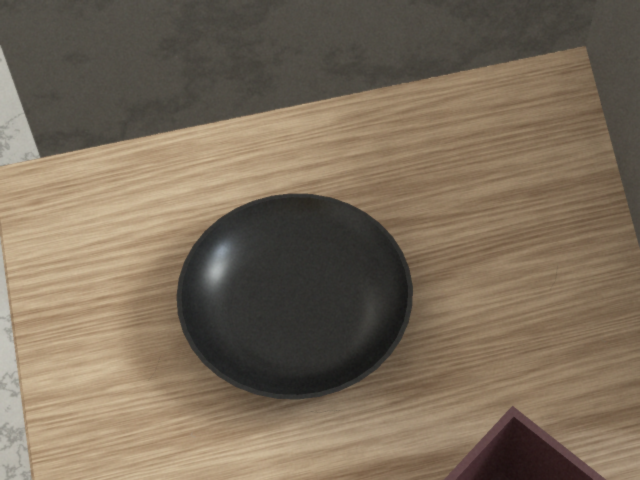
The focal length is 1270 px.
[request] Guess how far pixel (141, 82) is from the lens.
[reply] 50.0 inches
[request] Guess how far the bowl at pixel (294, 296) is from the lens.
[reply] 31.2 inches
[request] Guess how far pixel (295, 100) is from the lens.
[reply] 53.3 inches
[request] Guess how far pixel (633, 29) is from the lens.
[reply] 30.7 inches
